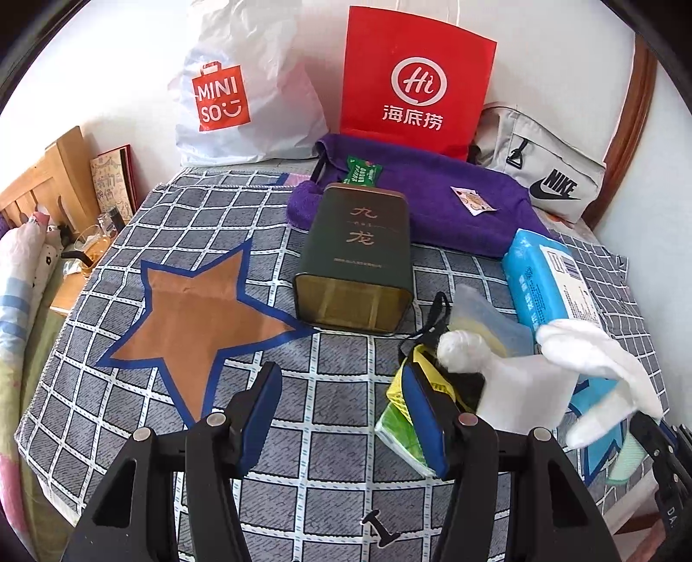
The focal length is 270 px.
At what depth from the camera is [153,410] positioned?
0.152 meters

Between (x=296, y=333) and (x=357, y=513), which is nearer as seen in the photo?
(x=357, y=513)

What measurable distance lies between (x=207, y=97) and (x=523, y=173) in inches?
20.81

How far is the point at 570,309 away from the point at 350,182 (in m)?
0.292

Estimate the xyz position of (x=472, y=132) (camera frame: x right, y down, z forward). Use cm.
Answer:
(21.9, -28.3, 34.0)

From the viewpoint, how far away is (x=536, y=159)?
1.099 ft

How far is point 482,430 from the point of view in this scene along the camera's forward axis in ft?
0.224

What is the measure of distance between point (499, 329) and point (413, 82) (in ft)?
1.198

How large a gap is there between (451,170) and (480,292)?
252mm

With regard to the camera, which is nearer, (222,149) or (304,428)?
(304,428)

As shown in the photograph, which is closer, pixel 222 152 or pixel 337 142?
pixel 222 152

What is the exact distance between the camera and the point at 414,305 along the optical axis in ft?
0.765

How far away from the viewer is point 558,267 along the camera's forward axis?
20.5cm

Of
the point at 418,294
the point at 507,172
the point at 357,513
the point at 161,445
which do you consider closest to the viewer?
the point at 161,445

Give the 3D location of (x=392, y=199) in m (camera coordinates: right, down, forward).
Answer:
(0.046, -0.092, 0.225)

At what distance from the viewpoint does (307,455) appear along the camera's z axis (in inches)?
5.96

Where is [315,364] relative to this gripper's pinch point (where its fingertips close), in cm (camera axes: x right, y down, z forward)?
(-1.9, 1.2, 6.3)

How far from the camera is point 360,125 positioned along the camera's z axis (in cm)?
36.5

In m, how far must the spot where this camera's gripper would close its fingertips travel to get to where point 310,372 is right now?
0.065

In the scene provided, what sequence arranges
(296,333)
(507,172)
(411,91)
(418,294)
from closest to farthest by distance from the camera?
1. (296,333)
2. (418,294)
3. (411,91)
4. (507,172)

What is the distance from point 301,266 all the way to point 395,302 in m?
0.067

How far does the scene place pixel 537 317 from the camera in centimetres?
19.9

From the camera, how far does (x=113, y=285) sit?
205 millimetres

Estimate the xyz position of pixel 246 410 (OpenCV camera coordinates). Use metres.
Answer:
(-0.032, 0.037, 0.080)

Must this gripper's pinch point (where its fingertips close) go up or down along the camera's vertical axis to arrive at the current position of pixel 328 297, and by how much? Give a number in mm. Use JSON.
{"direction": "up", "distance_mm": 37}

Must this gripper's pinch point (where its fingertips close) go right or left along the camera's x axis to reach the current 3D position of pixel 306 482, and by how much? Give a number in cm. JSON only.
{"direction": "left", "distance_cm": 2.2}

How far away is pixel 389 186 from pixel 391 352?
0.250m
